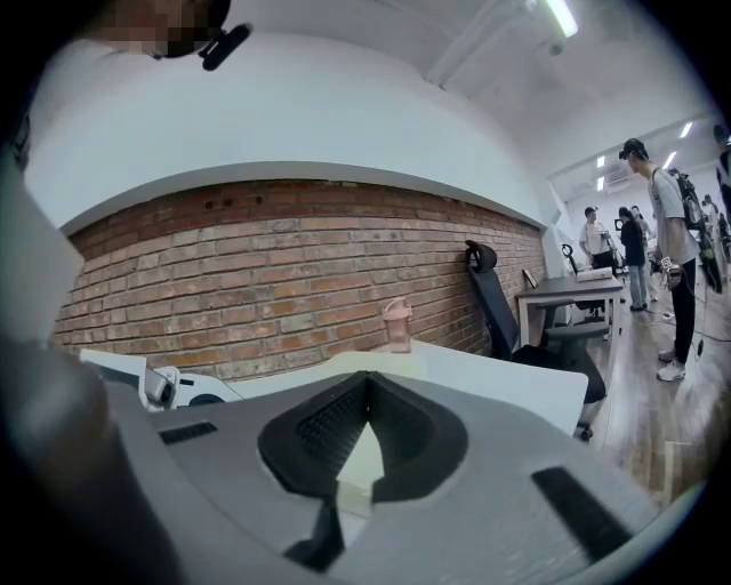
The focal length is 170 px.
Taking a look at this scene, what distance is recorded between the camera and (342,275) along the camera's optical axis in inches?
24.96

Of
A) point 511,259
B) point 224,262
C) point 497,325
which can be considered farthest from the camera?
point 511,259

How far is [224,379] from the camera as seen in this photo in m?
0.426

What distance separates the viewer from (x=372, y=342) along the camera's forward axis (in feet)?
2.132

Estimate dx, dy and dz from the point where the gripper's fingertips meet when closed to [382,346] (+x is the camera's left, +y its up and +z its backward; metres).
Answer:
(-0.060, -0.182, -0.556)

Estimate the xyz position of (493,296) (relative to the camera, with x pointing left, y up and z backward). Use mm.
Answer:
(-647, -46, -776)

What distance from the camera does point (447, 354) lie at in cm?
46.9

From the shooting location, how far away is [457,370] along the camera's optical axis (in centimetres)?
37.0

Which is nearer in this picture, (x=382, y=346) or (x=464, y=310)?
(x=382, y=346)

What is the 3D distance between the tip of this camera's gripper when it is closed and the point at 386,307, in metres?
0.446

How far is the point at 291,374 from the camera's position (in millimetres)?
503

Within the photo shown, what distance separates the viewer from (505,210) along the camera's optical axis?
112.0 cm

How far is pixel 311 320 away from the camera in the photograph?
22.48 inches

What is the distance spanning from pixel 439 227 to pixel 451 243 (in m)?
0.118

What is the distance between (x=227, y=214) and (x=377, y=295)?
644 millimetres

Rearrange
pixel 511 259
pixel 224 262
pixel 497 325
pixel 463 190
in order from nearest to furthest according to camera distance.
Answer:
pixel 224 262 < pixel 497 325 < pixel 463 190 < pixel 511 259

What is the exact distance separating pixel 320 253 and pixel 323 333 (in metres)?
0.288

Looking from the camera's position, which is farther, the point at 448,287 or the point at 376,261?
the point at 448,287

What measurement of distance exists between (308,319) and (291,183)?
1.747ft

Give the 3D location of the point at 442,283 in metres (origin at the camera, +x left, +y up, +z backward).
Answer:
(-0.373, 0.019, -0.832)

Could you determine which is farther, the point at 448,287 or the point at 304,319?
the point at 448,287

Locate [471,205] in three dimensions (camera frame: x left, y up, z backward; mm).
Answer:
(-721, 582, -1043)

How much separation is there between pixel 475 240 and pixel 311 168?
103.4 centimetres

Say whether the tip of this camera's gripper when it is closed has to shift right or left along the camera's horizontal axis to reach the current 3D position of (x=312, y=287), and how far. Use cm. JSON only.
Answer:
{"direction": "left", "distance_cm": 19.1}

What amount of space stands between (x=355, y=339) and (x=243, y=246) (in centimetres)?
52.1

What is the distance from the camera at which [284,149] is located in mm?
450

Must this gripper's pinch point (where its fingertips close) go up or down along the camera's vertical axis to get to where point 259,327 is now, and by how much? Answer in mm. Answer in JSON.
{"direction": "down", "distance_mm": 77}
